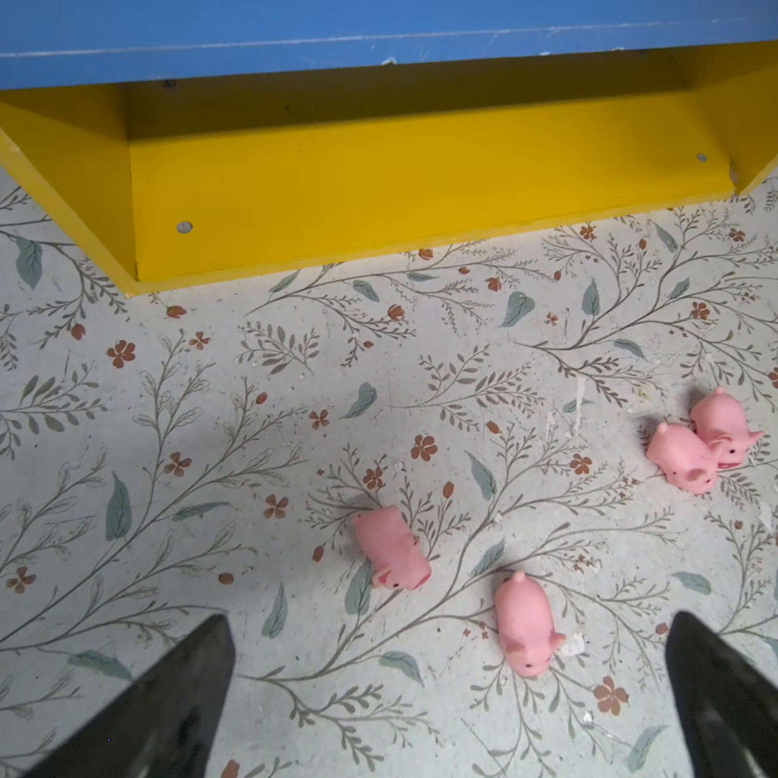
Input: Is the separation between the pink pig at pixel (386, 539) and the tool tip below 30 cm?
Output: yes
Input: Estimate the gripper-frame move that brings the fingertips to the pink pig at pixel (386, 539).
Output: left by 3.1 cm, down by 8.2 cm, forward by 11.2 cm
